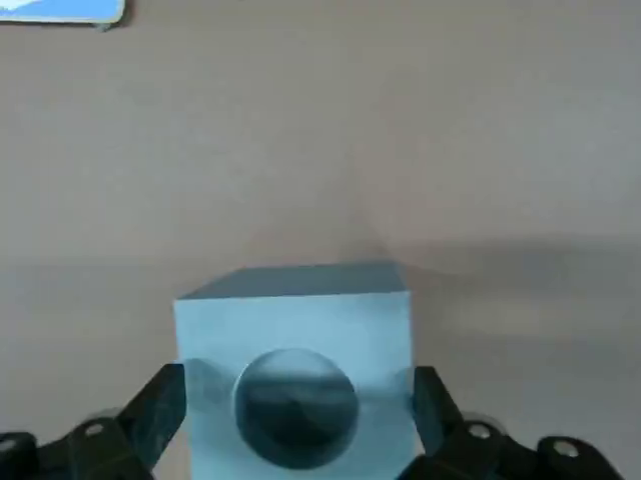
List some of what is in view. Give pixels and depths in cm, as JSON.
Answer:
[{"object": "grey cube-shaped block", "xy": [300, 400], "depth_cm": 15.9}]

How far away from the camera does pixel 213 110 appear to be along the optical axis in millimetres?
219

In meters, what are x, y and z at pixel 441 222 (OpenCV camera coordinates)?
(0.066, -0.013, 0.214)

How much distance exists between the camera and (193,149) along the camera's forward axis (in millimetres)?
222

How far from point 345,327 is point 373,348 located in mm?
13

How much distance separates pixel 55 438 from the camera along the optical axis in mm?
248

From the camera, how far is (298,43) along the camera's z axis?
0.694 feet

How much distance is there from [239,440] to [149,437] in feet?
0.140

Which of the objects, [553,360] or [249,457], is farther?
[553,360]

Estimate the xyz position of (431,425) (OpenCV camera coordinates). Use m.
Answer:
(0.032, 0.053, 0.114)

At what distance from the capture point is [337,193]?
0.218 m

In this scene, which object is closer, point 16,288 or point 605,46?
point 605,46

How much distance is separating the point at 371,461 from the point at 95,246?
7.71 inches

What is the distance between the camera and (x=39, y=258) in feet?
0.777

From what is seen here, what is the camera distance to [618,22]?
0.197 m

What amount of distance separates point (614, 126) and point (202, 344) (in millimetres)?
229

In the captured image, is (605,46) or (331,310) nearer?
(331,310)

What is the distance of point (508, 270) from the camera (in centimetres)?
21.3
